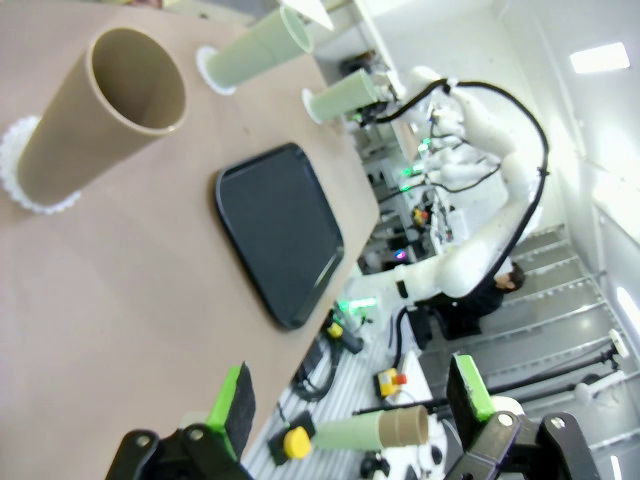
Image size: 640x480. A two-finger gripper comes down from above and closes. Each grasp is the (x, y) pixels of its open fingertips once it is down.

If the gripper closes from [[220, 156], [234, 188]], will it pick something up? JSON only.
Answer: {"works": true}

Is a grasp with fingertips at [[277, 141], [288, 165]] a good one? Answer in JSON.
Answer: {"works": false, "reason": "off_balance"}

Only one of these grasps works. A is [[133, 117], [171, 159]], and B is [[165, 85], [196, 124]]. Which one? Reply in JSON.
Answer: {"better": "A", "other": "finger_hits_object"}

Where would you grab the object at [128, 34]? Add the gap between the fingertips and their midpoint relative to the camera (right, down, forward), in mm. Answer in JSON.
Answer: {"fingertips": [[54, 84], [156, 156]], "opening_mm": 90, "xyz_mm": [-136, -80, 197]}

